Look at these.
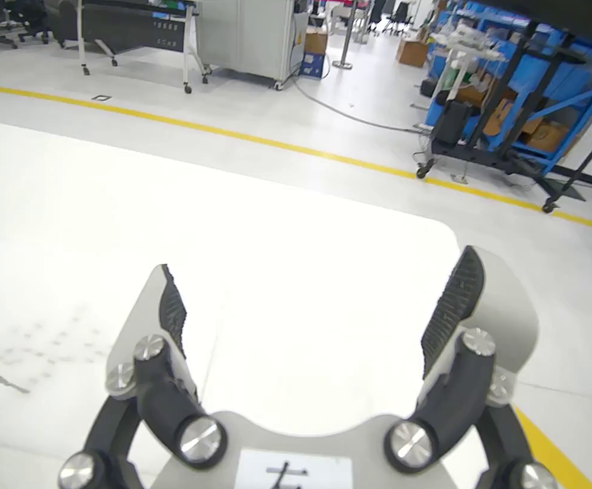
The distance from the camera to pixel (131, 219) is 0.4 m.
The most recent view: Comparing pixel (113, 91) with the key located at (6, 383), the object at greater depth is pixel (113, 91).
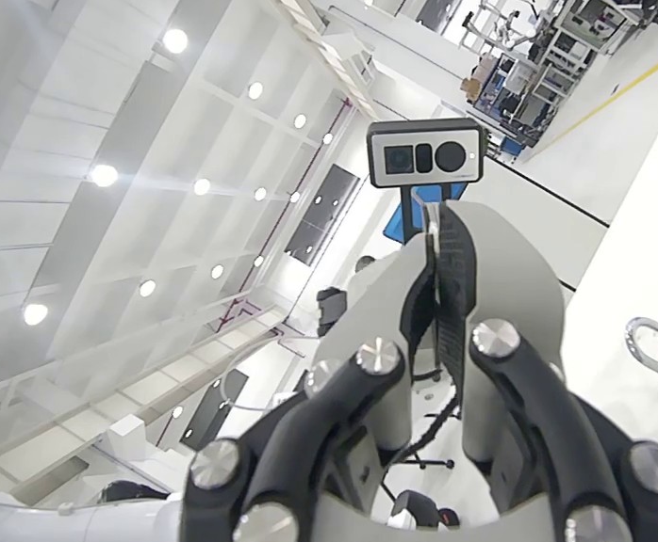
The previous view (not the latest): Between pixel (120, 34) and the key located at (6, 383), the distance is 3.5 m.
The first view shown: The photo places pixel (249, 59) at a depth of 2.9 m.
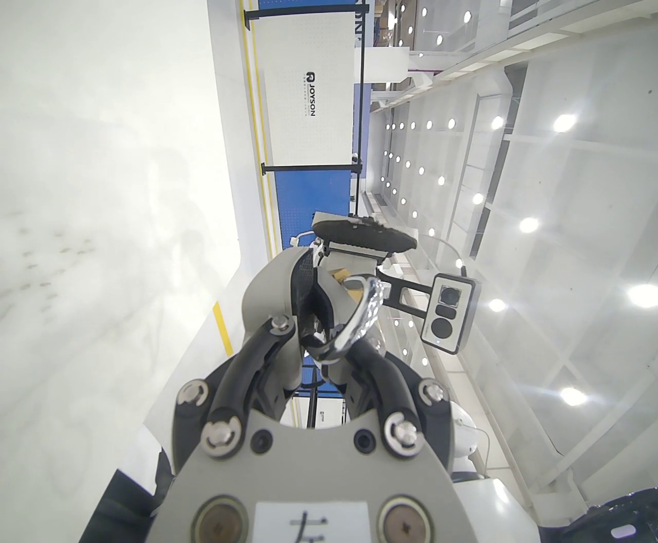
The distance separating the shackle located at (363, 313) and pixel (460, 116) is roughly 7.6 m.
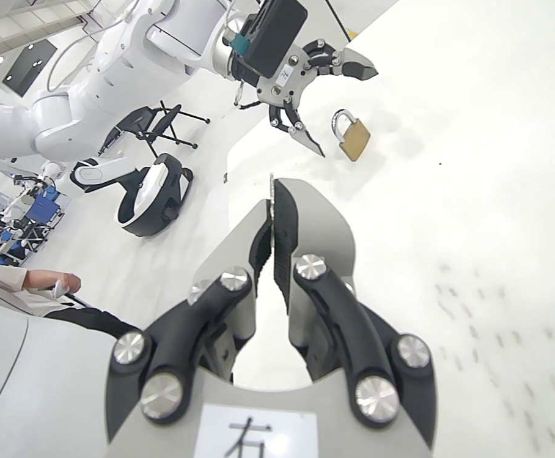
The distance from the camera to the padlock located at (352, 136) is 0.4 m.
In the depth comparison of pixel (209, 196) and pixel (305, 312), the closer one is pixel (305, 312).
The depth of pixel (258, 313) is 0.3 m.
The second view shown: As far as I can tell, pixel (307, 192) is 6.9 m from the camera.
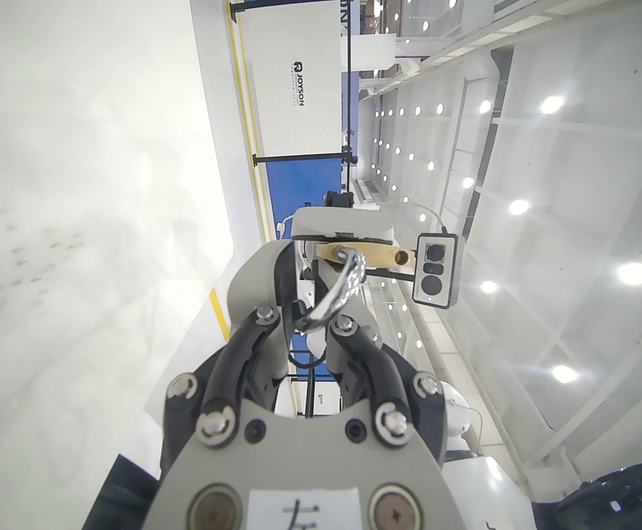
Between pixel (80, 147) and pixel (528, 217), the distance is 5.8 m.
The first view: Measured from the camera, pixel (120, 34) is 2.6 m away.
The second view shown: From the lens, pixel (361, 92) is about 5.8 m away.
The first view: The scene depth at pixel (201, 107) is 2.5 m.
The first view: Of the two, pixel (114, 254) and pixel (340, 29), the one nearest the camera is pixel (114, 254).
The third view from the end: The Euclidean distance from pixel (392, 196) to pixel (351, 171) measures 5.9 m.
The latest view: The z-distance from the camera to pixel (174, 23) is 0.3 m.
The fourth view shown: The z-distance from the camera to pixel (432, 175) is 0.3 m.
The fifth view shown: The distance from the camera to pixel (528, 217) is 4.2 m.
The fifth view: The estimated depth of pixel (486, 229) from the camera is 5.1 m.
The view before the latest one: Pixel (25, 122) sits 0.4 m from the camera.
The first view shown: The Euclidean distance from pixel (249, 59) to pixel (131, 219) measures 3.1 m.
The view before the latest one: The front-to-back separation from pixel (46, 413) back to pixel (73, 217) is 4.2 m.
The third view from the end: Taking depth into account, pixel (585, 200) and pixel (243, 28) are 5.1 m apart.
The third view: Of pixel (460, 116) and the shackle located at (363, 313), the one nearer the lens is the shackle located at (363, 313).
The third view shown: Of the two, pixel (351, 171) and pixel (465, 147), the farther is pixel (465, 147).
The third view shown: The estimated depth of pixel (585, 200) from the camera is 3.4 m.
